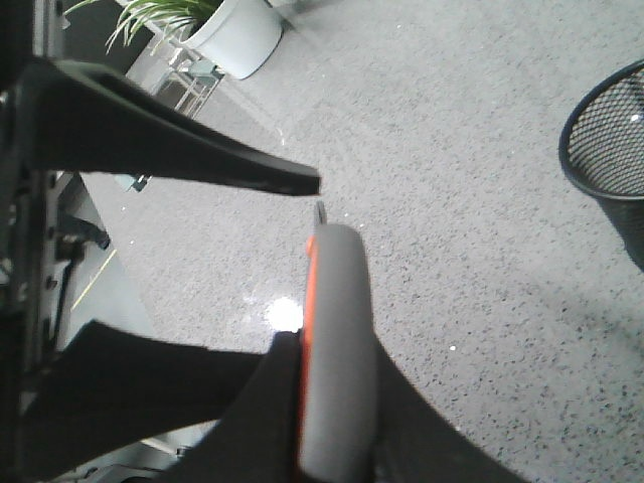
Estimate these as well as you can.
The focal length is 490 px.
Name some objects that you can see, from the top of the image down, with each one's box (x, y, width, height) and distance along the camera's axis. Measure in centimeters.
white plant pot: [184, 0, 99, 79]; 95.8 cm
black mesh cup: [559, 60, 85, 210]; 28.1 cm

